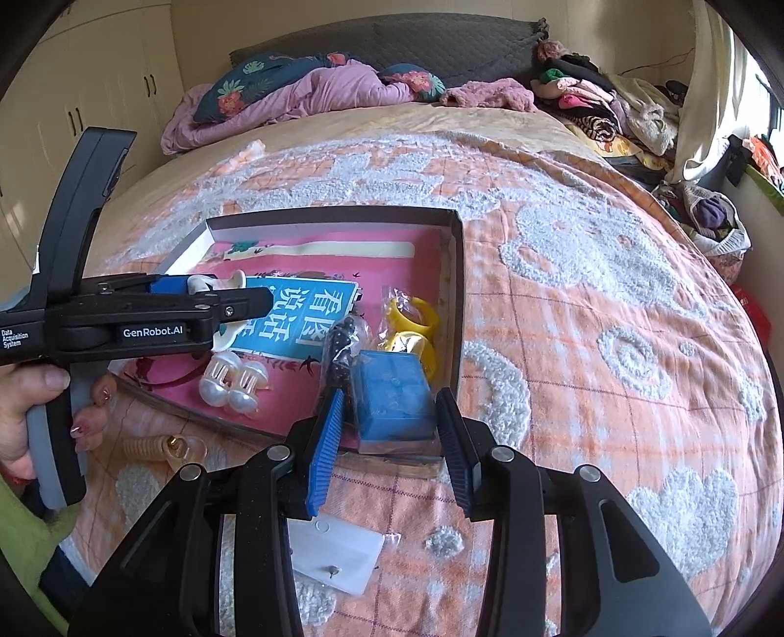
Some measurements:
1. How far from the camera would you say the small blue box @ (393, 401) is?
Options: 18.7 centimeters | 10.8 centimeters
10.8 centimeters
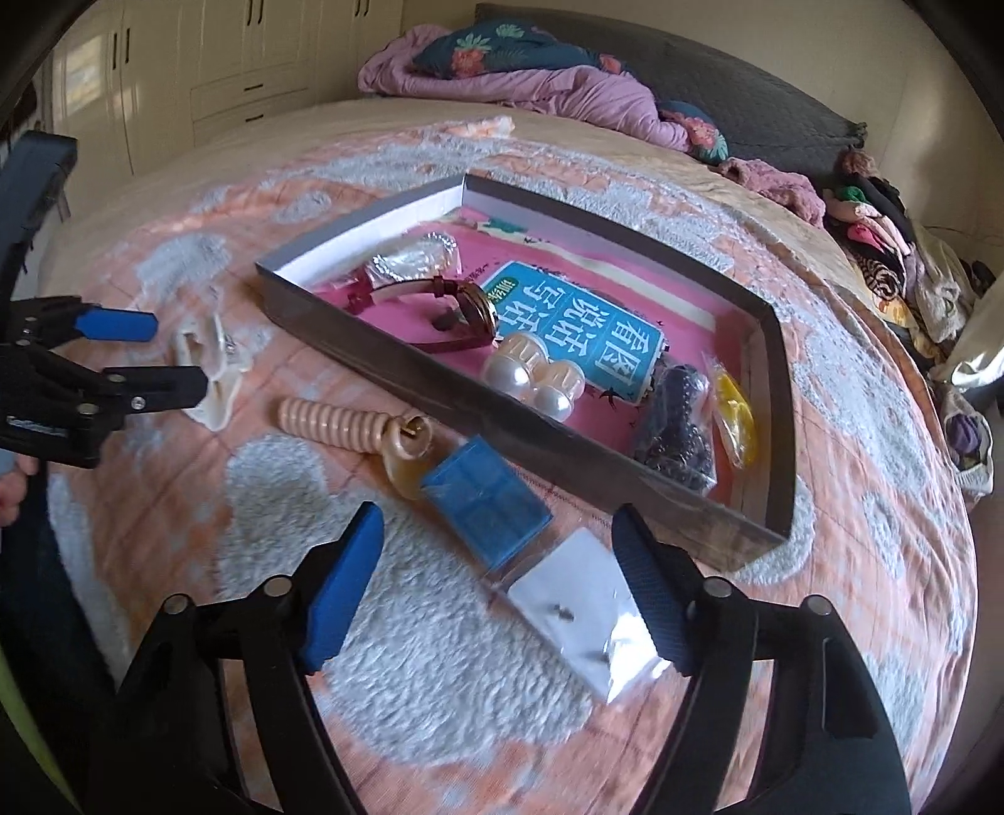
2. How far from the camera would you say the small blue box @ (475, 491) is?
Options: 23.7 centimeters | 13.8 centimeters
13.8 centimeters
